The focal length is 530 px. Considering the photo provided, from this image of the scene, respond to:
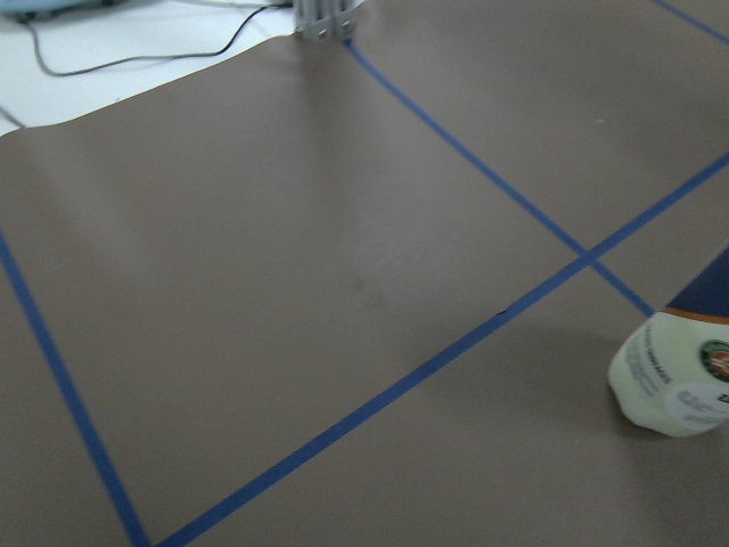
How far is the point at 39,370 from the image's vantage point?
38.4 cm

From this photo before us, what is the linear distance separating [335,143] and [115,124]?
217mm

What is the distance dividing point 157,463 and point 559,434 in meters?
0.277

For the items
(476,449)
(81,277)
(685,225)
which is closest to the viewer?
(476,449)

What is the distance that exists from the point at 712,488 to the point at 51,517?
43.5 centimetres

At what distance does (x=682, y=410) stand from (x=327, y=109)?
40.5cm

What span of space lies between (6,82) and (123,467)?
60.2 cm

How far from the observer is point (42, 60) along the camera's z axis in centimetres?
72.0

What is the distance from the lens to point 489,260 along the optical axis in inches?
17.63

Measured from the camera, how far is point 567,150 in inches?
20.43

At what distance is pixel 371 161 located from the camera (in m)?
0.503

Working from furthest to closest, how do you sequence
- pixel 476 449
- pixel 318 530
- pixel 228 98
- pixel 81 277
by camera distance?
pixel 228 98 → pixel 81 277 → pixel 476 449 → pixel 318 530

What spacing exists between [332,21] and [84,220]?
336mm

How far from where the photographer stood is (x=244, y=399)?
0.378 metres

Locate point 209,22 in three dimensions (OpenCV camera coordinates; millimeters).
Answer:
(-229, -374, 779)

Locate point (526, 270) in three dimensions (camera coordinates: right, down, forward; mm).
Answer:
(136, -4, 443)

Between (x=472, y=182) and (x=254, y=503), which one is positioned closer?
(x=254, y=503)

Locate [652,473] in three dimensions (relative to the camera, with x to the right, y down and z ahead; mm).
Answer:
(196, 135, 360)

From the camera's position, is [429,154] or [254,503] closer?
[254,503]

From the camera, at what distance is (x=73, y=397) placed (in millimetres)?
374

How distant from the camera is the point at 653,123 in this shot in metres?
0.544

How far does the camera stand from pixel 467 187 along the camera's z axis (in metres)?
0.490

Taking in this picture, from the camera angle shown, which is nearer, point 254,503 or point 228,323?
point 254,503
